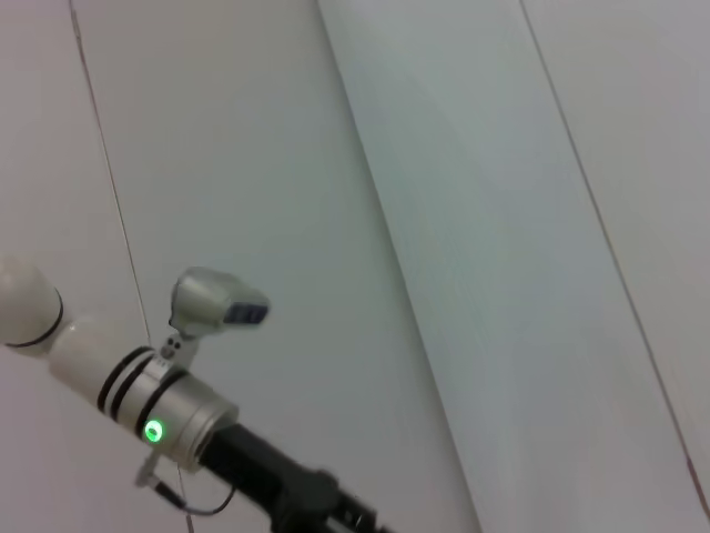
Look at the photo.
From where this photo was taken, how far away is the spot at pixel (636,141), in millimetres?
764 mm

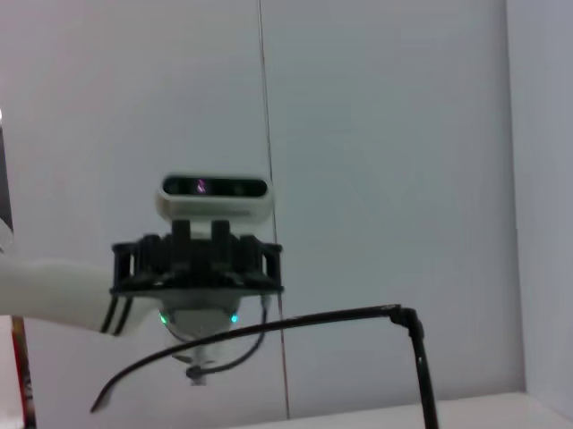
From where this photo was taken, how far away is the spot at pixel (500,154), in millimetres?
869 mm

